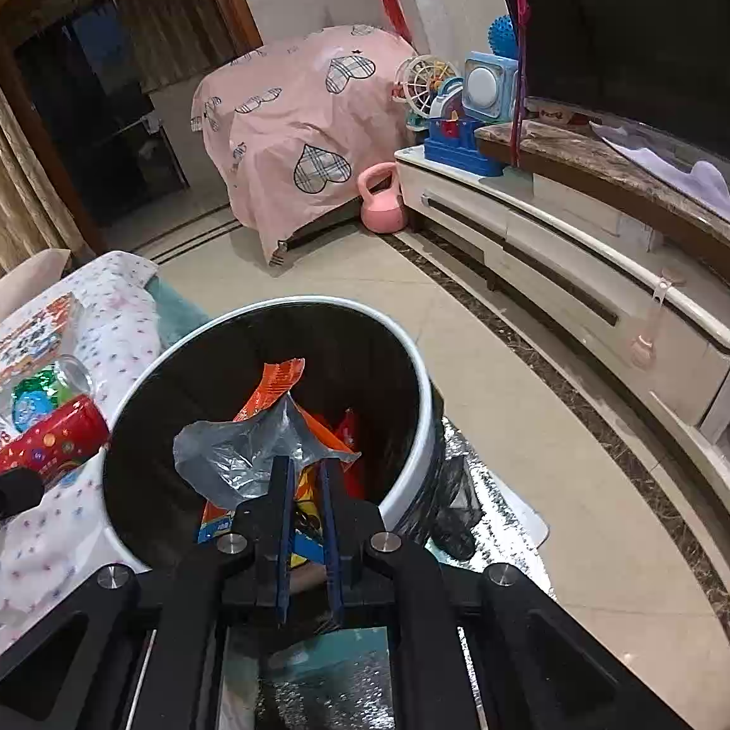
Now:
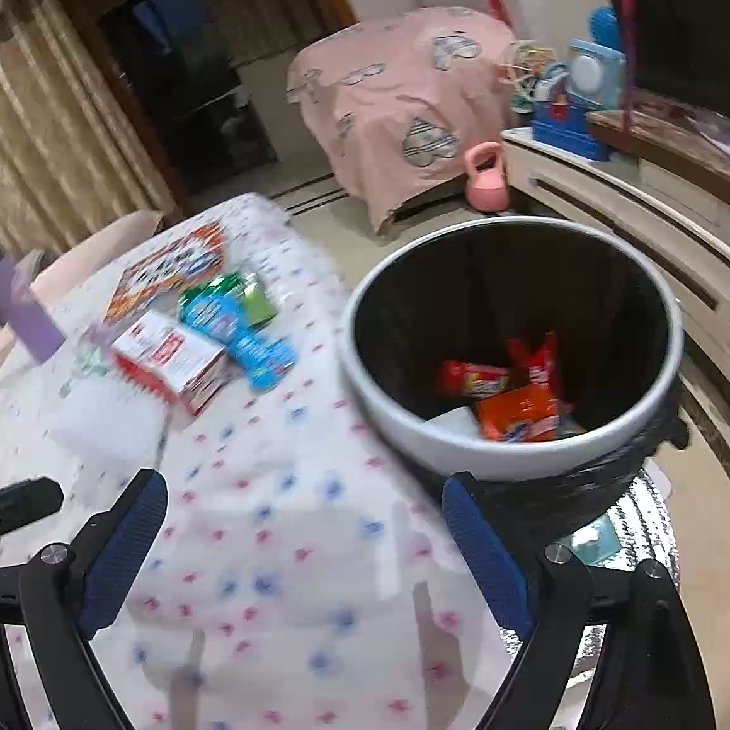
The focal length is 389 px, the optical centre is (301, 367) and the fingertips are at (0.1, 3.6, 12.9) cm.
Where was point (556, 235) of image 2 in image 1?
[334, 312]
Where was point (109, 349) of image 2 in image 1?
out of view
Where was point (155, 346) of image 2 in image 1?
out of view
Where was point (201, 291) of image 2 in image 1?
[31, 384]
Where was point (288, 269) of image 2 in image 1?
[108, 354]
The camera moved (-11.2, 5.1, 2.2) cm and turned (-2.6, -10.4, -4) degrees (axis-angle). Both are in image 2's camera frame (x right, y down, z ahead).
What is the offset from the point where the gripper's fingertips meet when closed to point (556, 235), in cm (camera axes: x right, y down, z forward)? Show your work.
In image 1: (334, 312)
Lens distortion: too large to triangulate
Estimated depth ≈ 22.1 cm
Right of the camera ≈ 18.1 cm
Down from the camera ≈ -9.4 cm
Offset = (right, down, depth) - fingertips = (18.1, -9.4, 22.1) - (0.1, 3.6, 12.9) = (18.0, -13.0, 9.2) cm
Is that point where the fingertips would close? no
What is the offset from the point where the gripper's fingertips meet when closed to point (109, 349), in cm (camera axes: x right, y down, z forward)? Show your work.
In image 1: out of view, so can't triangulate
Estimated depth ≈ 29.0 cm
Right of the camera ≈ -15.7 cm
Down from the camera ≈ -1.4 cm
Offset = (right, down, depth) - fingertips = (-15.7, -1.4, 29.0) - (0.1, 3.6, 12.9) = (-15.8, -5.0, 16.1) cm
Is that point where the fingertips would close? no
